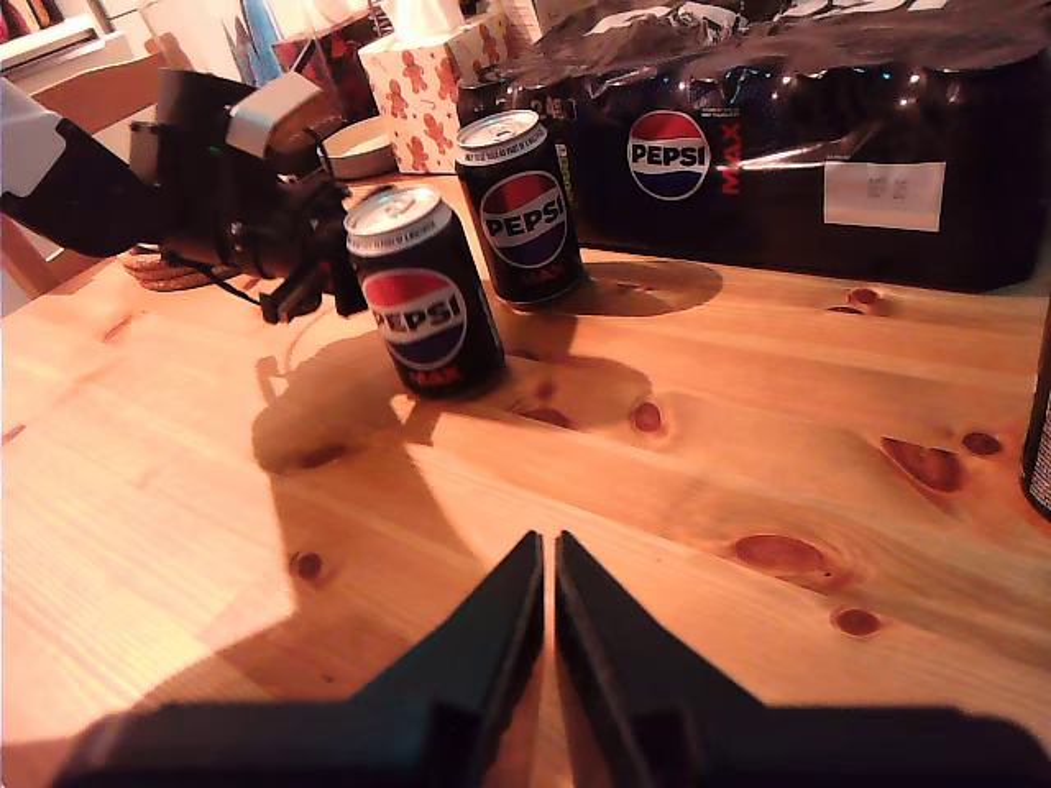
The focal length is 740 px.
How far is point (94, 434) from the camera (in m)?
0.525
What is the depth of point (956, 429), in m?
0.333
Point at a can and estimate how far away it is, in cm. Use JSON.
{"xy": [406, 242], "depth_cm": 37.1}
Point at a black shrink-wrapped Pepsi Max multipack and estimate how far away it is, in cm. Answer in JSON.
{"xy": [833, 138], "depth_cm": 40.2}
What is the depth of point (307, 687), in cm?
31.0
